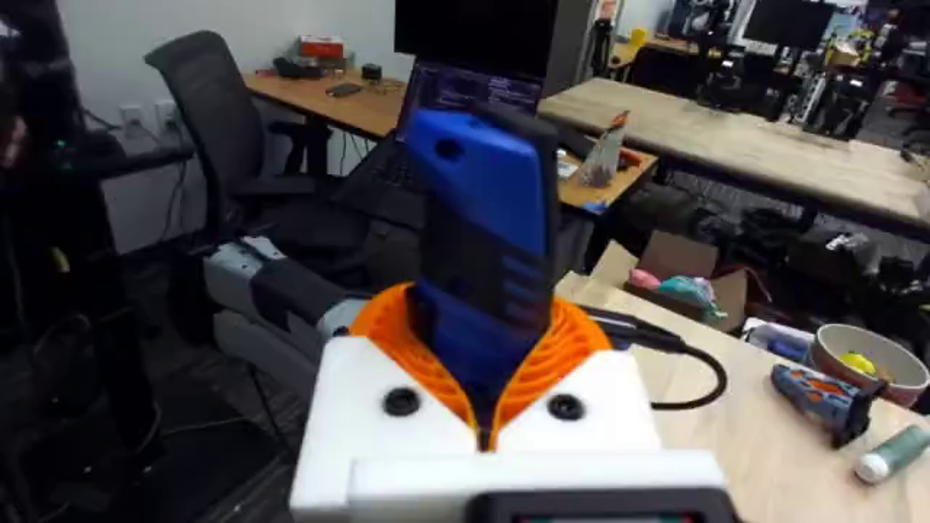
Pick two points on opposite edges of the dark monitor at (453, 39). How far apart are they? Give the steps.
Physical size ~ 60.1 cm
Edges: (395, 39), (551, 39)
Size in the image = 551 - 395 = 156 px
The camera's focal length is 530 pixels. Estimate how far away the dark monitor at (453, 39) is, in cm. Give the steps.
Depth = focal length * physical size / size in the image = 530 * 60.1 / 156 = 204.2 cm
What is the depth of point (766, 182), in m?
1.883
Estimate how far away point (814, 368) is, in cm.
83.4
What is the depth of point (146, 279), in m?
2.076
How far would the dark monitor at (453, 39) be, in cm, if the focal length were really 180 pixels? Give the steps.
Depth = focal length * physical size / size in the image = 180 * 60.1 / 156 = 69.3 cm
